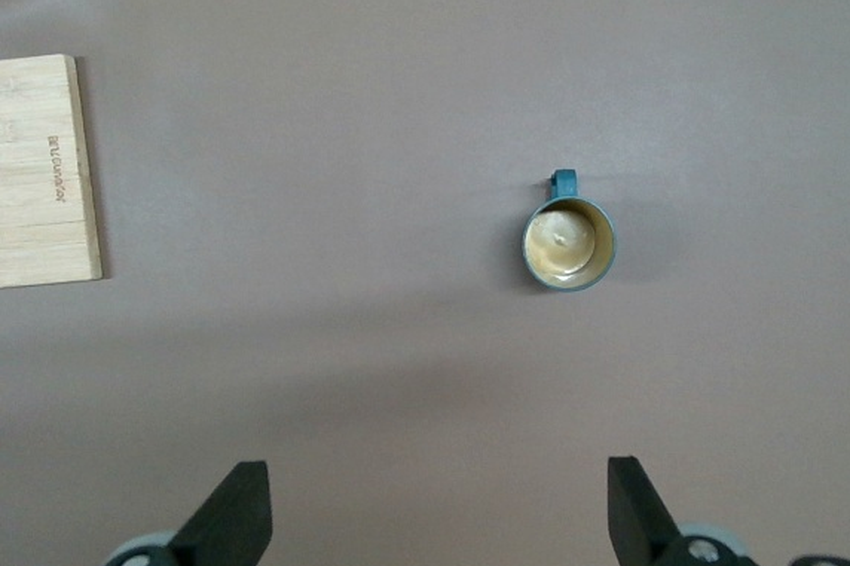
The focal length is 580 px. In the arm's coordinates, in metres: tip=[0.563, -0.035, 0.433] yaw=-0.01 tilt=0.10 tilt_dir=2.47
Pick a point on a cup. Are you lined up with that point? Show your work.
Cup: pixel (569, 244)
Where the gripper would land: (498, 292)
Gap right in the picture ≈ 0.075 m
Gap up in the picture ≈ 0.049 m
Picture right, in the arm's axes = (cos(yaw), sin(yaw)) = (cos(-0.01), sin(-0.01)) = (1.000, -0.010)
Picture up, in the arm's axes = (-sin(yaw), cos(yaw)) = (0.010, 1.000)
Move = gap right × picture right + gap up × picture up = 0.075 × (1.000, -0.010) + 0.049 × (0.010, 1.000) = (0.075, 0.048) m
New position = tip + move = (0.563, -0.035) + (0.075, 0.048) = (0.638, 0.013) m
Length of the move = √(0.075² + 0.048²) = 0.089 m
Lined up (within 0.02 m)? 0.089 ≥ 0.02, so no
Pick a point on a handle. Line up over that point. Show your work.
Handle: pixel (562, 180)
Where the gripper would land: (498, 292)
Gap right in the picture ≈ 0.064 m
Gap up in the picture ≈ 0.110 m
Picture right, in the arm's axes = (cos(yaw), sin(yaw)) = (cos(-0.01), sin(-0.01)) = (1.000, -0.010)
Picture up, in the arm's axes = (-sin(yaw), cos(yaw)) = (0.010, 1.000)
Move = gap right × picture right + gap up × picture up = 0.064 × (1.000, -0.010) + 0.110 × (0.010, 1.000) = (0.065, 0.109) m
New position = tip + move = (0.563, -0.035) + (0.065, 0.109) = (0.628, 0.074) m
Length of the move = √(0.065² + 0.109²) = 0.127 m
Lined up before the move (within 0.02 m)? 0.127 ≥ 0.02, so no
